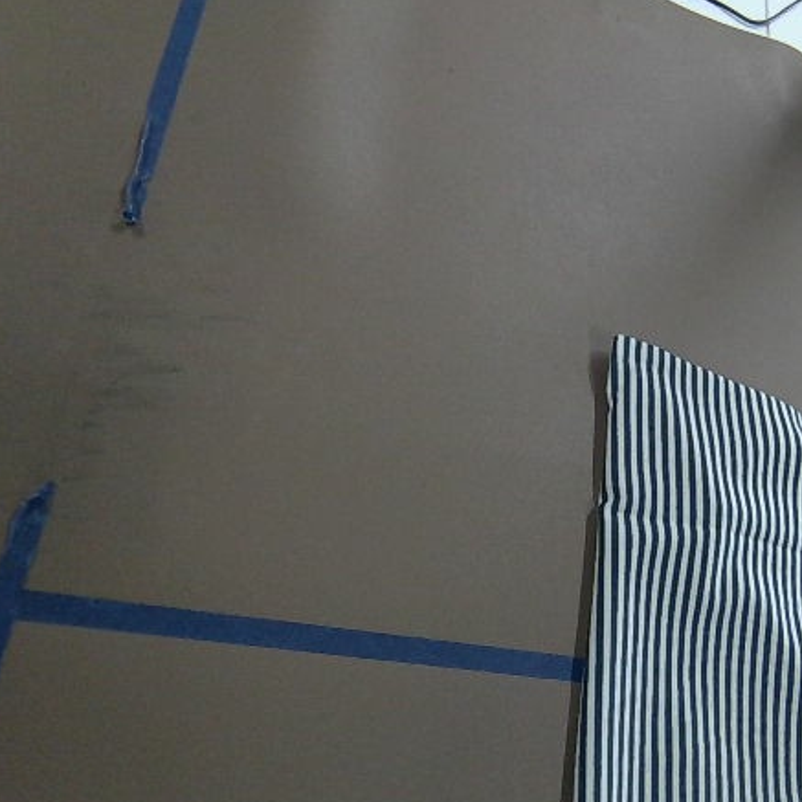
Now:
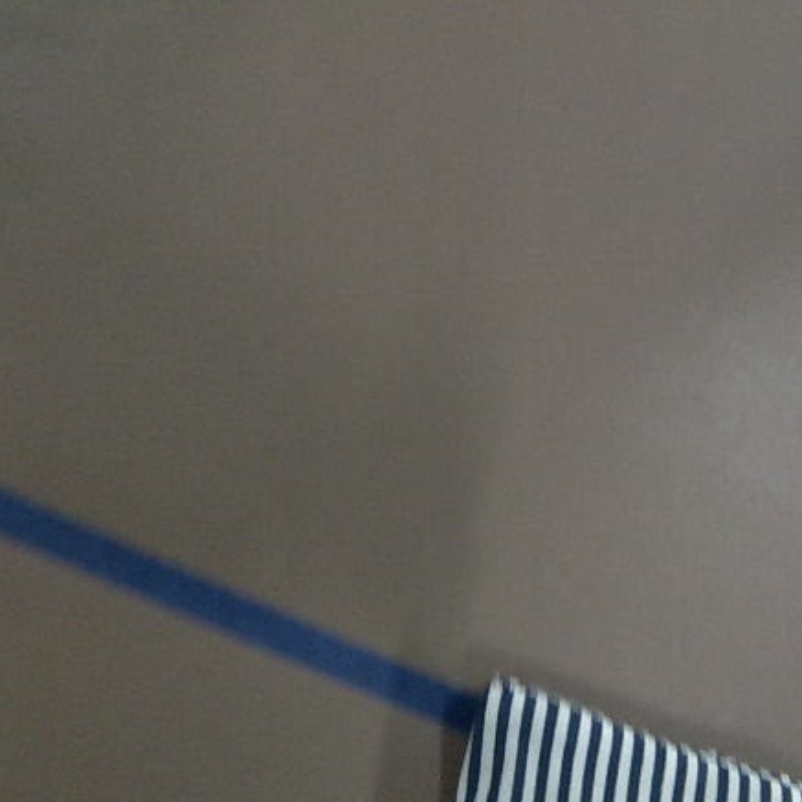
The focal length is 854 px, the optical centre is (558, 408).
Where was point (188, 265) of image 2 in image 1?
[333, 321]
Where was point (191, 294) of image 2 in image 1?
[342, 340]
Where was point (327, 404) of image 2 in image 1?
[441, 395]
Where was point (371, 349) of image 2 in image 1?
[455, 356]
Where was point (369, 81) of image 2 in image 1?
[404, 179]
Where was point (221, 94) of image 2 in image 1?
[317, 203]
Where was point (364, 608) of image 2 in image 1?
[496, 512]
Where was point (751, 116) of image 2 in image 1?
[637, 163]
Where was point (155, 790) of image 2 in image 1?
[414, 635]
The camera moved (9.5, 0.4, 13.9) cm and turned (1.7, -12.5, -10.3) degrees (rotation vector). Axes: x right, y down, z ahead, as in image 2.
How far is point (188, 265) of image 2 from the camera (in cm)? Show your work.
Match in image 1: (333, 321)
Lens distortion: small
Without the rotation = (333, 321) rotated by (-1.7, 12.5, 10.3) degrees = (540, 328)
Shift in x = 540 - 188 = 352 px
Pixels from centre = 540 - 558 = -18 px
Depth = (focal length * move right - pixels from centre * move ahead) / shift = (854 * 9.5 - (-18) * 13.9) / 352 = (8113 - (-250.2)) / 352 = 8363.2 / 352 = 23.8 cm
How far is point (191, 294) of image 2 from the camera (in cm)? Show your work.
Match in image 1: (342, 340)
Lens distortion: small
Without the rotation = (342, 340) rotated by (-1.7, 12.5, 10.3) degrees = (545, 347)
Shift in x = 545 - 191 = 354 px
Pixels from centre = 545 - 558 = -13 px
Depth = (focal length * move right - pixels from centre * move ahead) / shift = (854 * 9.5 - (-13) * 13.9) / 354 = (8113 - (-180.7)) / 354 = 8293.7 / 354 = 23.4 cm
